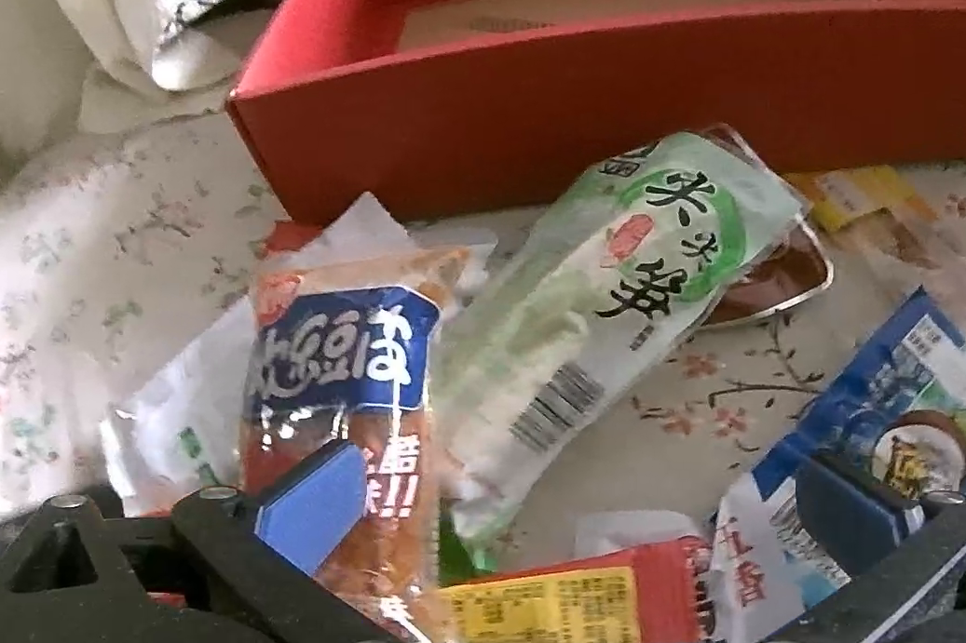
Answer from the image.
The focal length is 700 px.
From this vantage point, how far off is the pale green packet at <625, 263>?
18.7 cm
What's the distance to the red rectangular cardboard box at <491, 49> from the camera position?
19.8 cm
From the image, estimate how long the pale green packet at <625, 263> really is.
11.6 cm
